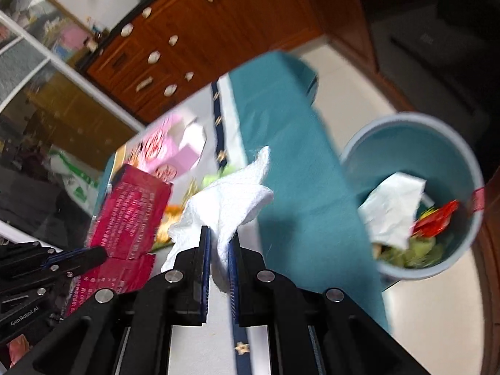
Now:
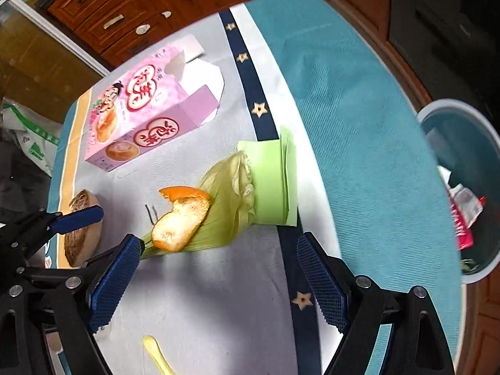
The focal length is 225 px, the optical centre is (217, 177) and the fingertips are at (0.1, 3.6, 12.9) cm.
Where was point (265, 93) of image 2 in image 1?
[226, 143]
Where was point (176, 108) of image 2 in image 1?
[171, 160]
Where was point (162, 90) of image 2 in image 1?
[164, 147]
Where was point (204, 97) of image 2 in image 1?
[188, 152]
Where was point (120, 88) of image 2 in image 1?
[142, 146]
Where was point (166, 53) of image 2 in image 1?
[169, 121]
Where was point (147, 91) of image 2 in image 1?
[156, 148]
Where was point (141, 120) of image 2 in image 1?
[151, 167]
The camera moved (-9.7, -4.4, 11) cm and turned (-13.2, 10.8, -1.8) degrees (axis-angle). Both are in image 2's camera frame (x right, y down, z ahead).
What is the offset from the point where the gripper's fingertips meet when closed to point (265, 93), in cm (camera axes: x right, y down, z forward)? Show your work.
Match in image 1: (226, 143)
Lens distortion: small
With the camera's turn undone = (226, 143) rotated by (13.2, -10.8, 1.8) degrees = (184, 86)
Parallax in x = 184 - 265 = -81 px
Pixels from centre = 184 - 217 = -33 px
Depth = (focal length * move right - pixels from centre * move ahead) / parallax = (225 * (-9.7) - (-33) * 11) / (-81) = (-2182.5 - (-363)) / (-81) = -1819.5 / (-81) = 22.5 cm
Right of the camera ~ 5.1 cm
Down from the camera ~ -8.9 cm
Offset = (right, down, depth) - fingertips = (5.1, -8.9, 22.5) - (0.1, 3.6, 12.9) = (5.0, -12.5, 9.6) cm
Would closing now pinch that exact spot? no
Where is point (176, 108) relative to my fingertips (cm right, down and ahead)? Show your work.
Match in image 1: (171, 160)
Lens distortion: small
With the camera's turn undone = (171, 160) rotated by (13.2, -10.8, 1.8) degrees = (122, 101)
Parallax in x = 122 - 176 = -54 px
Pixels from centre = 122 - 217 = -95 px
Depth = (focal length * move right - pixels from centre * move ahead) / parallax = (225 * (-9.7) - (-95) * 11) / (-54) = (-2182.5 - (-1045)) / (-54) = -1137.5 / (-54) = 21.1 cm
Right of the camera ~ -4.1 cm
Down from the camera ~ -6.7 cm
Offset = (right, down, depth) - fingertips = (-4.1, -6.7, 21.1) - (0.1, 3.6, 12.9) = (-4.2, -10.3, 8.2) cm
Would closing now pinch that exact spot? no
